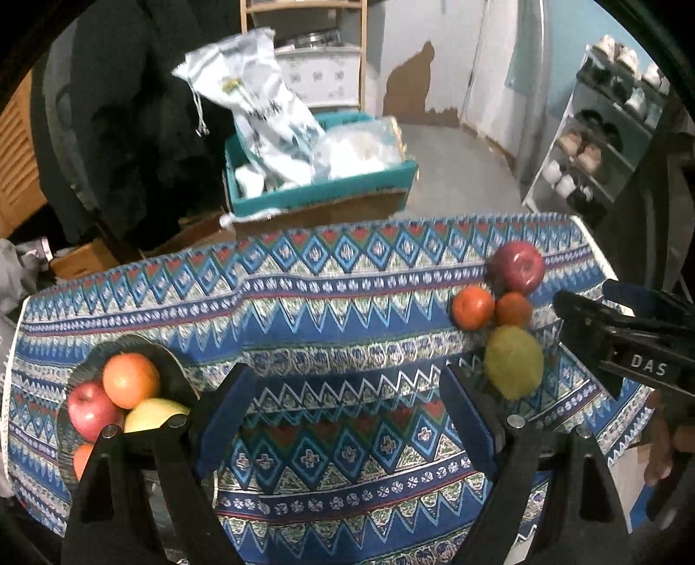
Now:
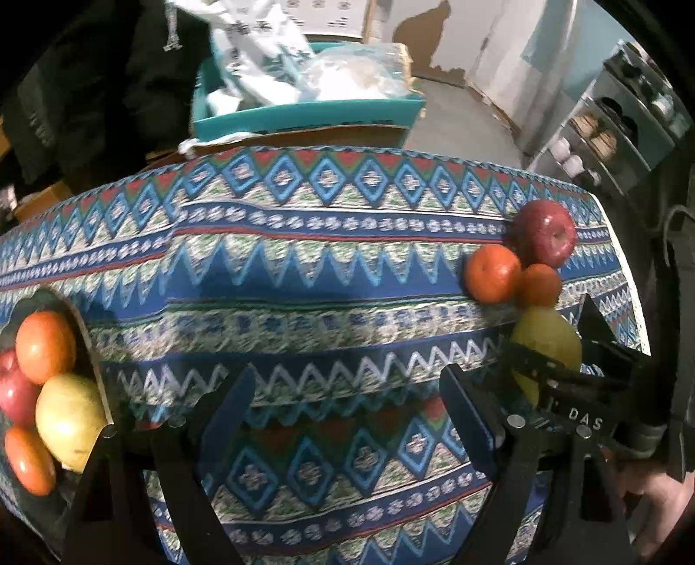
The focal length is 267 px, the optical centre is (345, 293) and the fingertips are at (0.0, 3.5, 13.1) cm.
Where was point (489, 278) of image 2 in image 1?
[468, 311]
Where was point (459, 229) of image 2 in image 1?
[447, 277]
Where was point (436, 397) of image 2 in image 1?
[437, 400]
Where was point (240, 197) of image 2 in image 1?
[287, 271]
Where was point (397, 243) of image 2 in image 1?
[400, 294]
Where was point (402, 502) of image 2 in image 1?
[418, 479]
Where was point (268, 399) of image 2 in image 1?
[319, 404]
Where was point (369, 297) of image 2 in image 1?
[383, 334]
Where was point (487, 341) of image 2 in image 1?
[475, 358]
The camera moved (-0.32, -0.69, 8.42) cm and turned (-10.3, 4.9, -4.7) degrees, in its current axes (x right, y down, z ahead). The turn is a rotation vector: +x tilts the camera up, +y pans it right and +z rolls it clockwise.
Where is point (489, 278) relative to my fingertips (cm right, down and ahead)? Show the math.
In image 1: (468, 311)
Lens distortion: too large to triangulate
Depth by eye ≈ 17.6 cm
Right of the camera ≈ 10.6 cm
Down from the camera ≈ -1.1 cm
Offset = (right, down, depth) - fingertips = (10.6, -1.1, 17.6) - (0.0, 3.5, 13.1) = (10.6, -4.6, 4.5) cm
Between the fingers? no
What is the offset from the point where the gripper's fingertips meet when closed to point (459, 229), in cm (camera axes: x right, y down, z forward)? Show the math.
In image 1: (447, 277)
Lens distortion: too large to triangulate
Depth by eye ≈ 22.0 cm
Right of the camera ≈ 10.3 cm
Down from the camera ≈ -5.8 cm
Offset = (right, down, depth) - fingertips = (10.3, -5.8, 22.0) - (0.0, 3.5, 13.1) = (10.3, -9.3, 8.9) cm
Between the fingers? no
